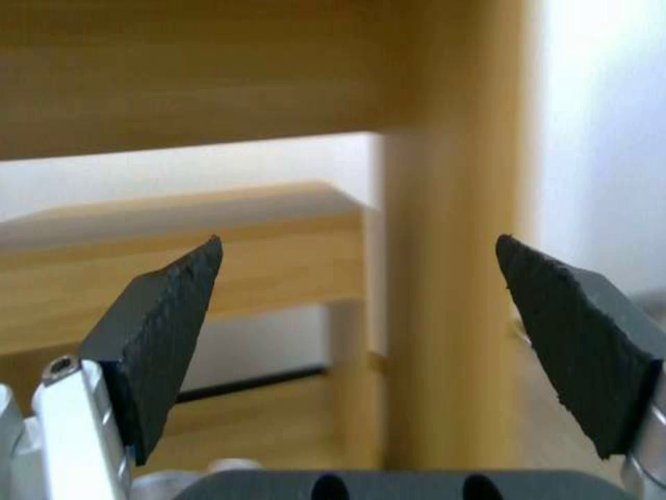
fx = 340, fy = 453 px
### Kindly provide the distance between the spot at column 325, row 450 and the spot at column 309, row 426.
1. 8.4 cm
2. 6.0 cm
2

### Tell me the distance from the viewpoint to the spot at column 123, row 281.
1. 35.4 cm
2. 56.3 cm
1

### From where this photo was taken, how far away is the spot at column 309, row 426?
1. 324.2 cm
2. 31.5 cm
3. 149.0 cm
4. 68.5 cm
4

### Depth to the spot at column 188, row 423, please.
1. 105.3 cm
2. 68.6 cm
2

### camera to the spot at column 129, row 271 distance pls
1. 35.3 cm
2. 59.9 cm
1

### From this vantage point, how far off is the spot at column 210, row 453?
1. 41.9 cm
2. 63.6 cm
2

### Depth estimate for the spot at column 325, row 450, please.
1. 33.3 cm
2. 63.8 cm
2

### I need to know: is the spot at column 295, row 410 over 50 cm from the camera?
1. Yes
2. No
1

